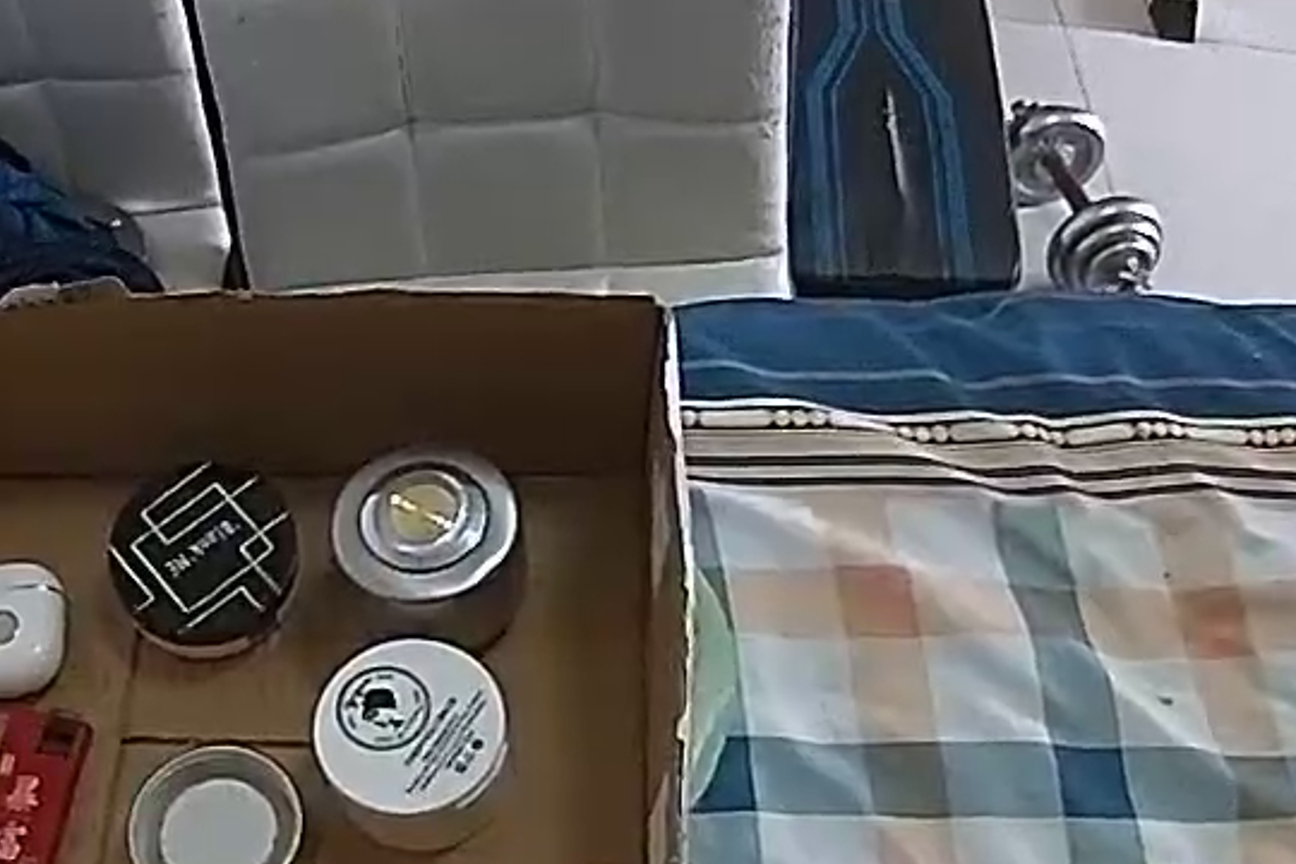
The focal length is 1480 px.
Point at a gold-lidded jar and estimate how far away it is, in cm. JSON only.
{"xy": [426, 529], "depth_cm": 53.3}
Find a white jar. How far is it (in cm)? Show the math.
Pixel: (411, 733)
Opposite edges: (352, 823), (466, 653)
Apparent span = √((466 - 352)² + (823 - 653)²) = 205 px
Real span ≈ 7.3 cm
Depth = focal length · real span / apparent span = 1480 · 7.3 / 205 = 52.7 cm
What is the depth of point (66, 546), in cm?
60.6
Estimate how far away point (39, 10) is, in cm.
100.2
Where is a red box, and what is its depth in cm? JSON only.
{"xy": [30, 805], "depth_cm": 53.7}
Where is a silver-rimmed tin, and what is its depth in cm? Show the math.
Pixel: (222, 824)
Opposite edges: (127, 853), (304, 809)
Apparent span = √((304 - 127)² + (853 - 809)²) = 182 px
Real span ≈ 6.7 cm
Depth = focal length · real span / apparent span = 1480 · 6.7 / 182 = 54.5 cm
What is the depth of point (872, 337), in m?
0.63
